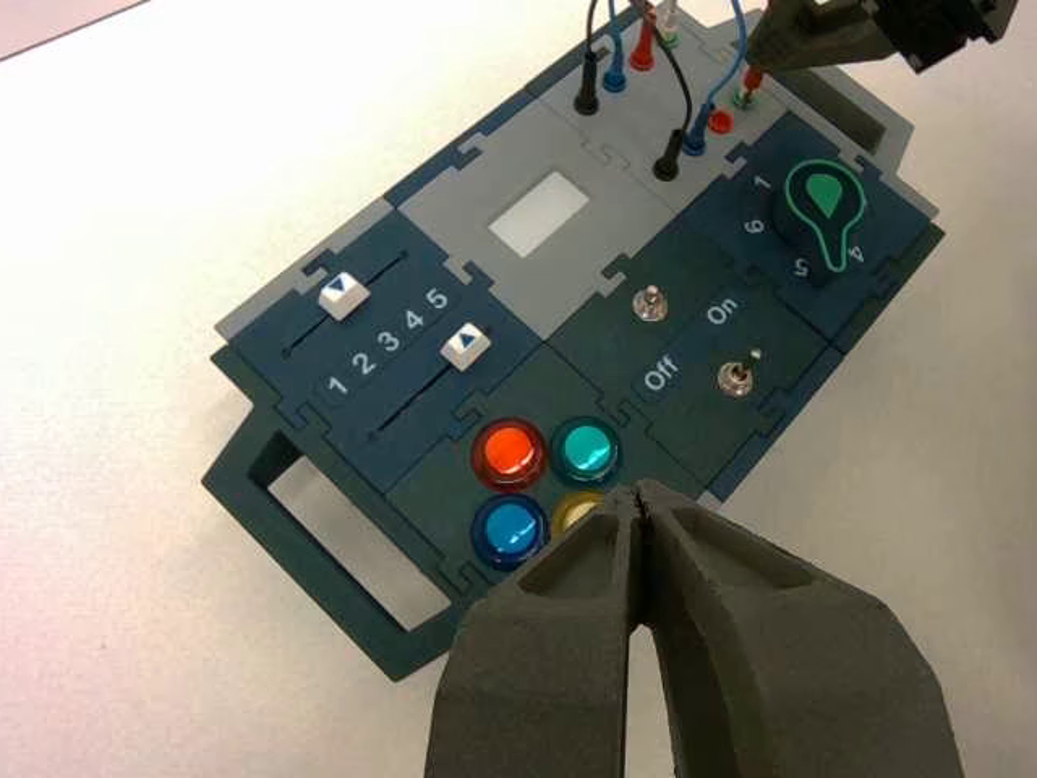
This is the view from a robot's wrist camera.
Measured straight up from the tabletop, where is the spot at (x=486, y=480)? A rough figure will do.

0.09 m

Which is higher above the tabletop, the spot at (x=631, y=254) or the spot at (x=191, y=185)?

the spot at (x=631, y=254)

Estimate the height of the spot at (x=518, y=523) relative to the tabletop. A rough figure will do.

0.10 m

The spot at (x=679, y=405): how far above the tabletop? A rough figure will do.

0.09 m

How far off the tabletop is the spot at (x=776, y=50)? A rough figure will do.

0.16 m

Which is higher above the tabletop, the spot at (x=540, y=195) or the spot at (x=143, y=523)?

the spot at (x=540, y=195)

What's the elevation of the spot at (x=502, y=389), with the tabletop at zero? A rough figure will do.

0.09 m

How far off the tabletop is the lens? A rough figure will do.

0.39 m

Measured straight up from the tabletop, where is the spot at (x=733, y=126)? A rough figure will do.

0.09 m

